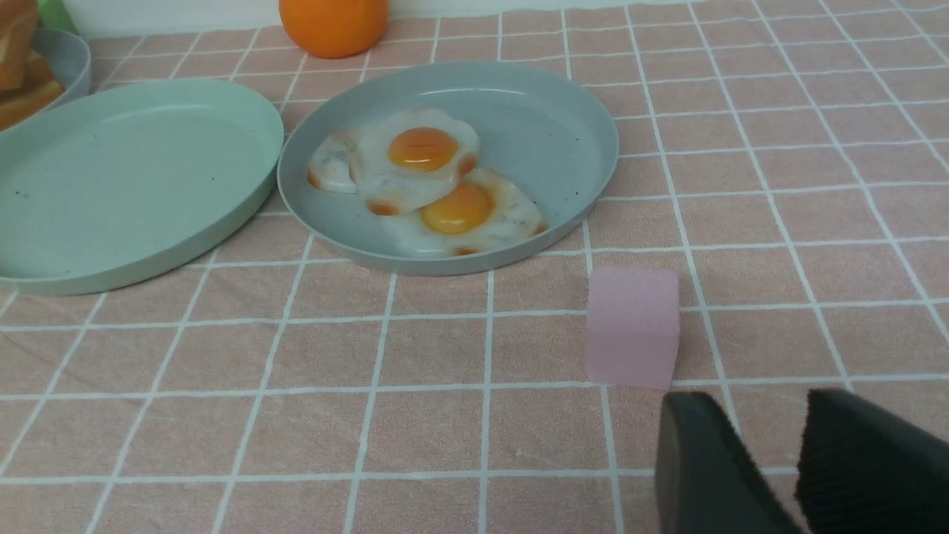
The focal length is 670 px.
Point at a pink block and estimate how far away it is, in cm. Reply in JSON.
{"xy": [634, 294], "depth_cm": 26.6}
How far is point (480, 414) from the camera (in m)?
0.27
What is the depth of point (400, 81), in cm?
43.0
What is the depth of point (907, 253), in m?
0.31
